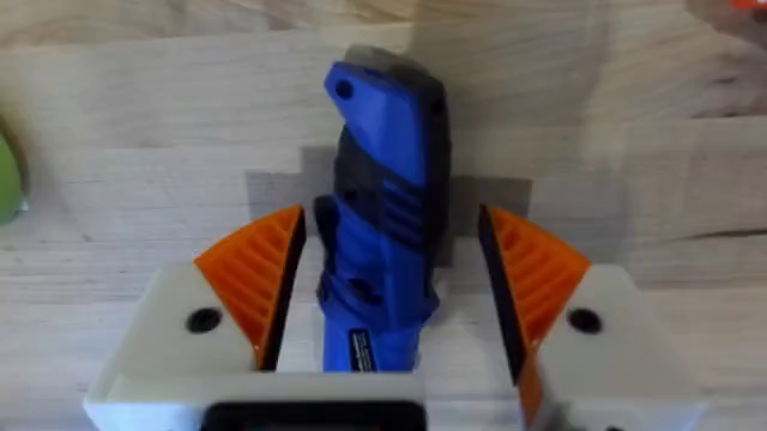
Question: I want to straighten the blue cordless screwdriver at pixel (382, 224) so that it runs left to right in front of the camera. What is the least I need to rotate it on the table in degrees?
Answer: 89

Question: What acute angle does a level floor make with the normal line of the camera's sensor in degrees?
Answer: 60

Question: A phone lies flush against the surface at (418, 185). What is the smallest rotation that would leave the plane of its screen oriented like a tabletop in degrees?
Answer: 18

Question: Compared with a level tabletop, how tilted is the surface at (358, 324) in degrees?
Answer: 9

